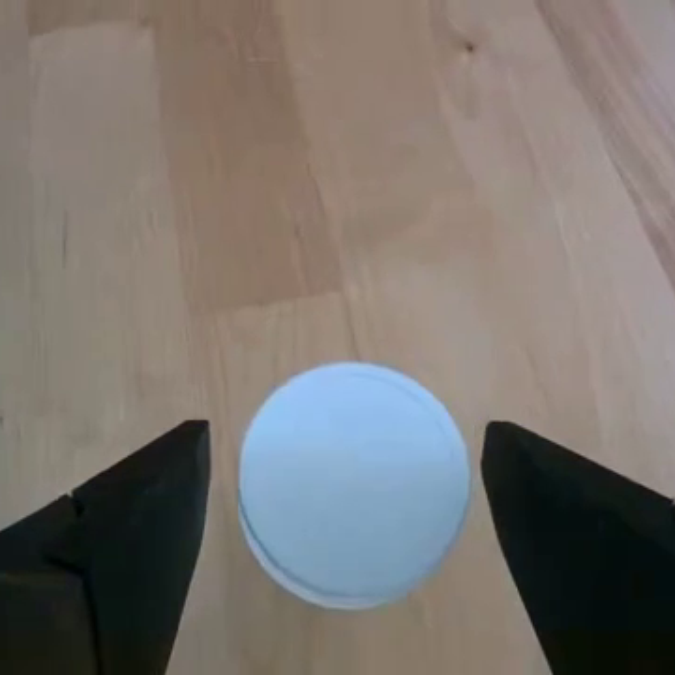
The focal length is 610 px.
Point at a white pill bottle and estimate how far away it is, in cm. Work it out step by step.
Location: (353, 495)
Opposite edges: (354, 362), (354, 608)
Apparent size = 608 - 362 = 246 px
True size ~ 3.8 cm
Distance = focal length * true size / apparent size = 610 * 3.8 / 246 = 9.4 cm
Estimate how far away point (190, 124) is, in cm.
20.9
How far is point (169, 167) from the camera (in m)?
0.202
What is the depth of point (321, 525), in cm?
9.1
